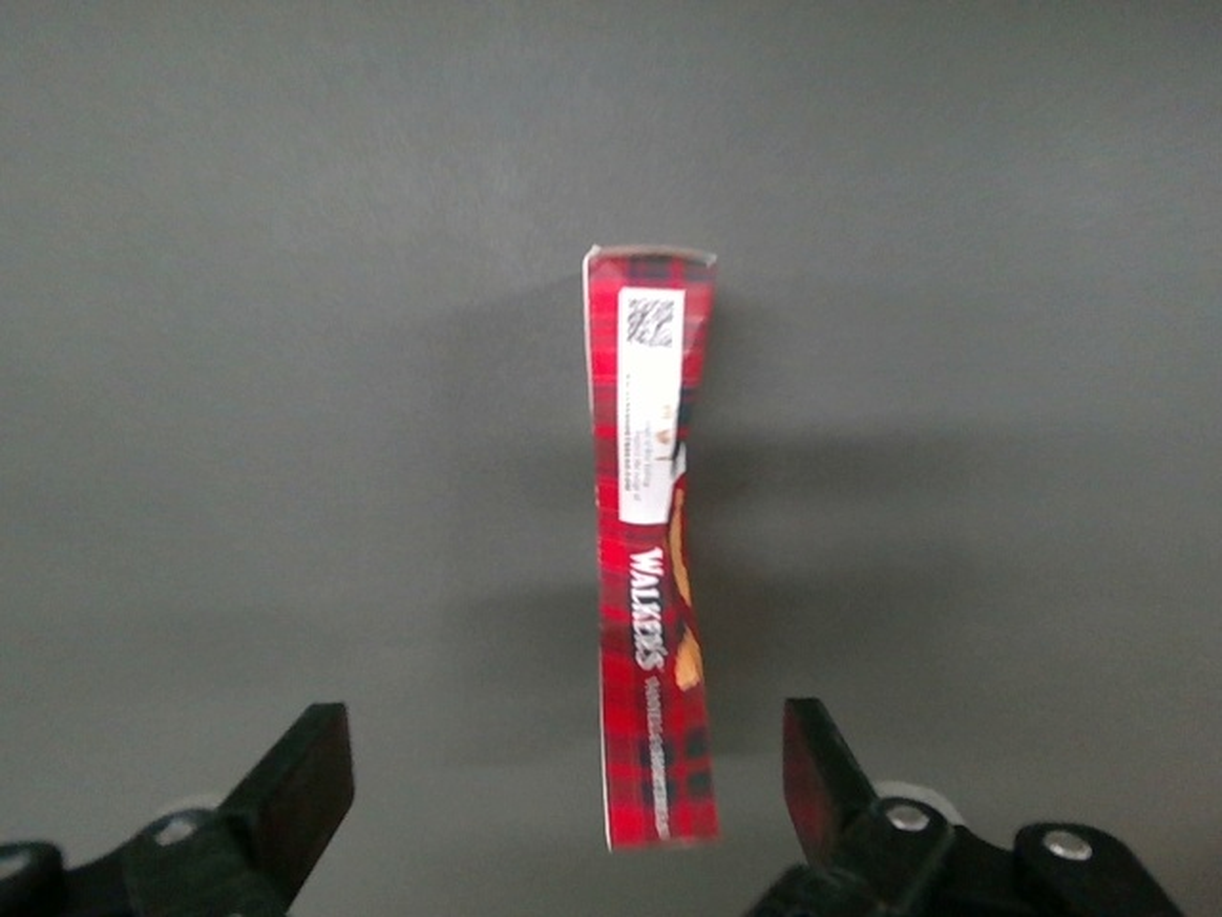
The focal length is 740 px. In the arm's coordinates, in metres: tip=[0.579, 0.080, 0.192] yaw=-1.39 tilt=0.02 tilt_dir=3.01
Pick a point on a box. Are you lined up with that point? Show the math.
Box: pixel (653, 575)
Going straight down, the gripper lands at: (590, 507)
Offset right in the picture: about 0.025 m
Offset up in the picture: about -0.001 m
Picture right, in the arm's axes = (cos(yaw), sin(yaw)) = (cos(-1.39), sin(-1.39)) = (0.180, -0.984)
Picture up, in the arm's axes = (-sin(yaw), cos(yaw)) = (0.984, 0.180)
Move = offset right * picture right + offset up * picture up = 0.025 * (0.180, -0.984) + (-0.001) * (0.984, 0.180) = (0.004, -0.025) m
Target = tip + move = (0.579, 0.080) + (0.004, -0.025) = (0.583, 0.055) m
Distance to move = sqrt(0.004^2 + (-0.025)^2) = 0.025 m
Lined up (within 0.02 m)? 0.025 >= 0.02, so no
